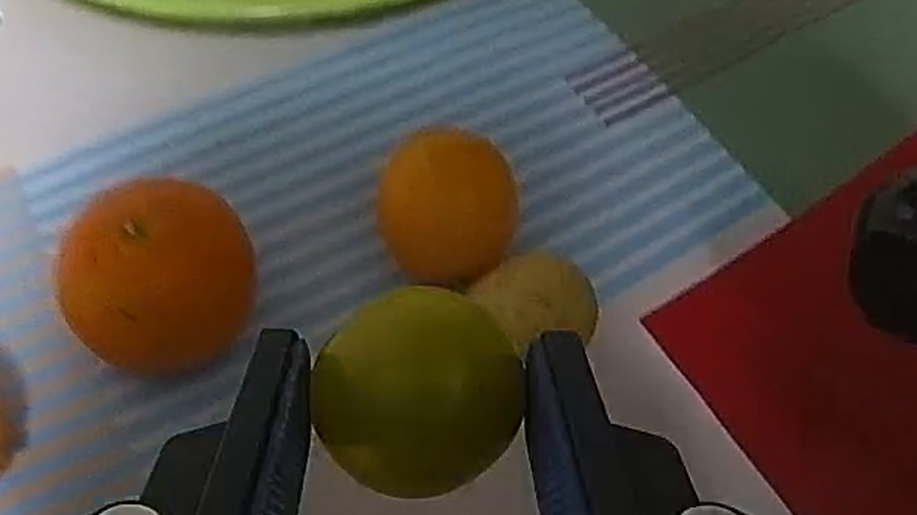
<question>When painting this scene from back to front, would the yellowish fruit located at (539, 293) be painted before the green round fruit located at (423, 387)? Answer in JSON.</question>
<answer>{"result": "yes"}</answer>
<question>If the green round fruit located at (423, 387) and the yellowish fruit located at (539, 293) were towed in a line straight toward the camera, would the green round fruit located at (423, 387) be in front? Answer in JSON.</question>
<answer>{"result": "yes"}</answer>
